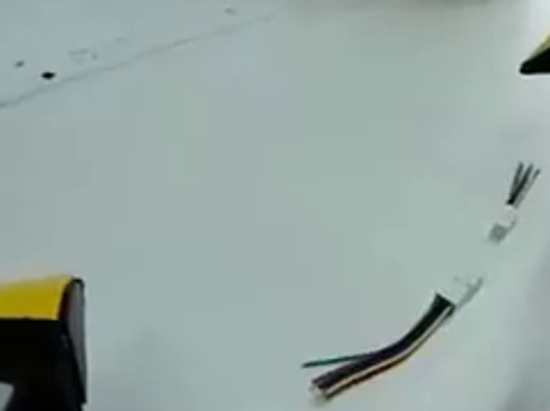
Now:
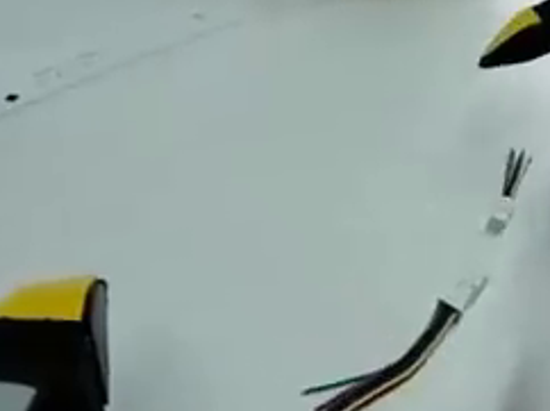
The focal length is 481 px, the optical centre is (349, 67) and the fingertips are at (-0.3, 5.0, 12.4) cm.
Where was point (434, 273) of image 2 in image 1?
[434, 269]
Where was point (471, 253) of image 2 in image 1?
[472, 255]
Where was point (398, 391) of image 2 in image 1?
[392, 371]
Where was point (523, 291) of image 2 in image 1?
[520, 293]
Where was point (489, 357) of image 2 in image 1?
[486, 350]
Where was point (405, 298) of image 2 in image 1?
[406, 291]
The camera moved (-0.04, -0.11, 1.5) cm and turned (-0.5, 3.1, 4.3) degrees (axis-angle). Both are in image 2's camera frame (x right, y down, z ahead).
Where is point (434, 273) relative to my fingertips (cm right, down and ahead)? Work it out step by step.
In image 1: (434, 269)
Lens distortion: noticeable, but triangulation still works here
With the camera's turn undone = (434, 269) rotated by (0.5, -3.1, -4.3) degrees = (422, 256)
Disparity in y = 256 − 273 = -17 px
Pixels from centre = 256 − 67 = 189 px
Depth = (focal length × move down − pixels from centre × move ahead) / disparity = (481 × (-0.11) − 189 × 1.5) / (-17) = (-52.91 − 283.5) / (-17) = -336.41 / (-17) = 19.8 cm
Right of the camera ≈ 3.8 cm
Down from the camera ≈ 9.2 cm
Offset = (right, down, depth) − fingertips = (3.8, 9.2, 19.8) − (-0.3, 5.0, 12.4) = (4.1, 4.2, 7.4) cm
Between the fingers? no
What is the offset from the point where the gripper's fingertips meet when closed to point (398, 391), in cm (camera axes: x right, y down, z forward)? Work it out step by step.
In image 1: (392, 371)
Lens distortion: too large to triangulate
Depth by eye ≈ 13.8 cm
Right of the camera ≈ 1.7 cm
Down from the camera ≈ 11.2 cm
Offset = (right, down, depth) − fingertips = (1.7, 11.2, 13.8) − (-0.3, 5.0, 12.4) = (2.0, 6.2, 1.4) cm
Between the fingers? no
